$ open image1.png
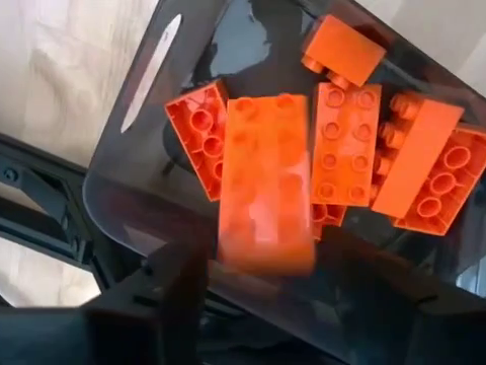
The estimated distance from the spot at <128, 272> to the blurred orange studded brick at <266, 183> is 10.7 cm.
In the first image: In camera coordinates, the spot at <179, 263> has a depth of 7.6 cm.
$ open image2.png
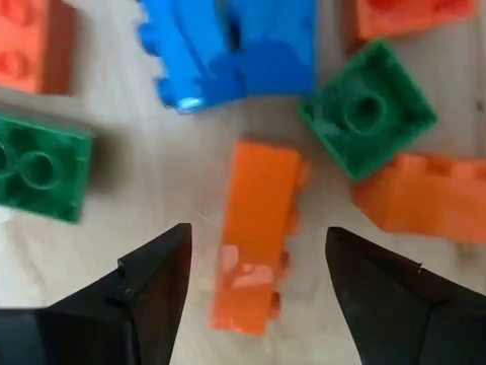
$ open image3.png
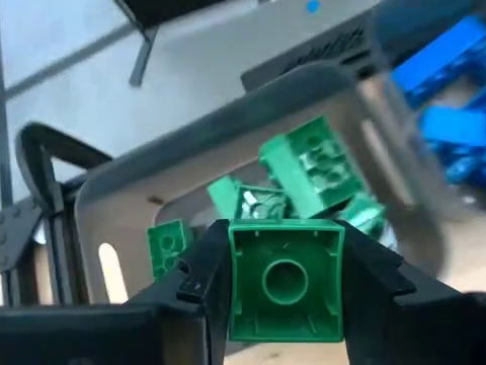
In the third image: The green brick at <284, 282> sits 9.1 cm from the camera.
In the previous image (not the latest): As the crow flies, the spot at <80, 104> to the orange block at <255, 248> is 8.6 cm.
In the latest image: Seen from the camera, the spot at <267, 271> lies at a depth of 8.9 cm.
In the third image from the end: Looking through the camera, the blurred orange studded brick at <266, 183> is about 10.6 cm away.
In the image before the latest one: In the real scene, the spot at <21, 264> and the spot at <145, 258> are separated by 10.0 cm, point to point.
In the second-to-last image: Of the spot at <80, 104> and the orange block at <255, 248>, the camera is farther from the spot at <80, 104>.
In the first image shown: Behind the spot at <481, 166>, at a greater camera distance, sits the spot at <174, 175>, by 4.9 cm.
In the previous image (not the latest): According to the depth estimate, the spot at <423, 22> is 9.5 cm from the camera.
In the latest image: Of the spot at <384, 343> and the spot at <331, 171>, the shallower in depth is the spot at <384, 343>.
